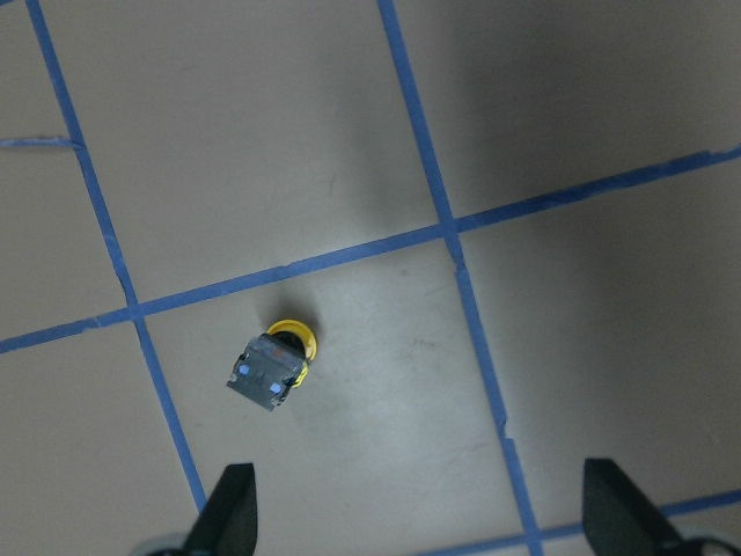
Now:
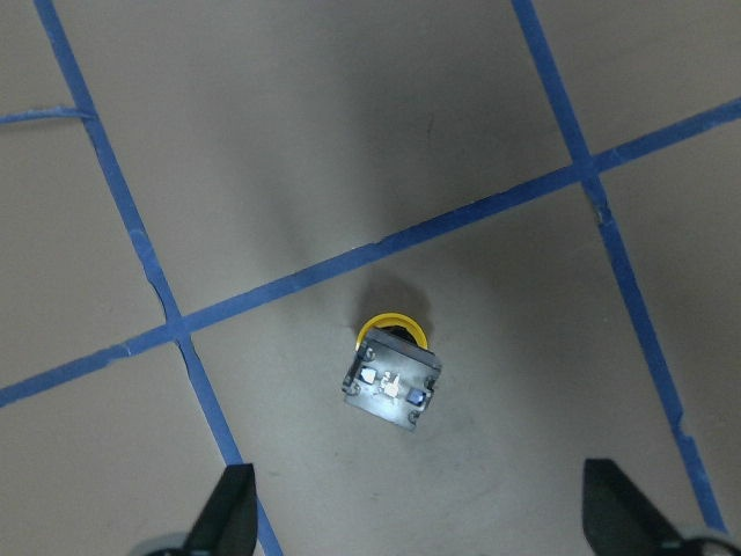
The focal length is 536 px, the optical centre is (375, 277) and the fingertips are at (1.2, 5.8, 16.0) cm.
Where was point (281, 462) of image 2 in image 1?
[204, 418]
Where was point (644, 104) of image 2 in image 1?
[497, 183]
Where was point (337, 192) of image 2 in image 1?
[259, 225]
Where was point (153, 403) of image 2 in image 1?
[114, 363]
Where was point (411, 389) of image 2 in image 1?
[273, 382]
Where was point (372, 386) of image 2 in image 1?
[246, 377]
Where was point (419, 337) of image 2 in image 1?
[309, 340]
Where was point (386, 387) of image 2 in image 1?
[256, 379]
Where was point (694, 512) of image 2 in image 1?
[510, 496]
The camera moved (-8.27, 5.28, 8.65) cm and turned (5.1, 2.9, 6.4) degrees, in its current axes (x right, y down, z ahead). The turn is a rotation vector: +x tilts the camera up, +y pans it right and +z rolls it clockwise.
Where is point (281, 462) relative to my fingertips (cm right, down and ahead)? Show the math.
Same point in image 1: (204, 418)
Lens distortion: small
Without the rotation = (204, 418) rotated by (-5.1, -2.9, -6.4) degrees = (188, 494)
Shift in x = 188 - 281 = -93 px
Pixels from centre = 188 - 375 = -187 px
Depth = (focal length * move right - pixels from centre * move ahead) / shift = (536 * (-8.27) - (-187) * 8.65) / (-93) = (-4432.72 - (-1617.55)) / (-93) = -2815.17 / (-93) = 30.3 cm
Right of the camera = (x - centre x) * depth / focal length = (281 - 375) * 30.3 / 536 = -5.3 cm
Down from the camera = (y - centre y) * depth / focal length = (462 - 277) * 30.3 / 536 = 10.5 cm
From the fingertips = (right, down, depth) - fingertips = (-5.3, 10.5, 30.3) - (1.2, 5.8, 16.0) = (-6.5, 4.7, 14.3) cm
Would closing now pinch that exact spot? no
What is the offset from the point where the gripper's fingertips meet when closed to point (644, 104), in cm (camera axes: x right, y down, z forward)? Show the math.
Same point in image 1: (497, 183)
Lens distortion: small
Without the rotation = (497, 183) rotated by (-5.1, -2.9, -6.4) degrees = (459, 221)
Shift in x = 459 - 644 = -185 px
Pixels from centre = 459 - 375 = 84 px
Depth = (focal length * move right - pixels from centre * move ahead) / shift = (536 * (-8.27) - 84 * 8.65) / (-185) = (-4432.72 - 726.6) / (-185) = -5159.32 / (-185) = 27.9 cm
Right of the camera = (x - centre x) * depth / focal length = (644 - 375) * 27.9 / 536 = 14.0 cm
Down from the camera = (y - centre y) * depth / focal length = (104 - 277) * 27.9 / 536 = -9.0 cm
From the fingertips = (right, down, depth) - fingertips = (14.0, -9.0, 27.9) - (1.2, 5.8, 16.0) = (12.8, -14.8, 11.9) cm
Would closing now pinch that exact spot? no
